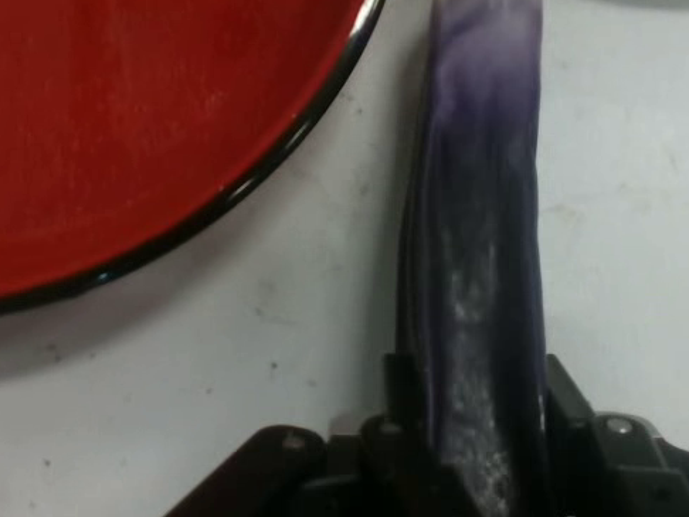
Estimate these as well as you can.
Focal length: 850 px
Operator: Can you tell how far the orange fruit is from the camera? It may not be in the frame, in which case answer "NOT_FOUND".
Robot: NOT_FOUND
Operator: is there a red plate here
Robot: Yes
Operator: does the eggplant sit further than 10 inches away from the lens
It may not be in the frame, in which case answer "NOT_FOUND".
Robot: No
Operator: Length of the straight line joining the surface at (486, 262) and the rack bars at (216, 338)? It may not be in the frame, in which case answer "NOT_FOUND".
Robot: NOT_FOUND
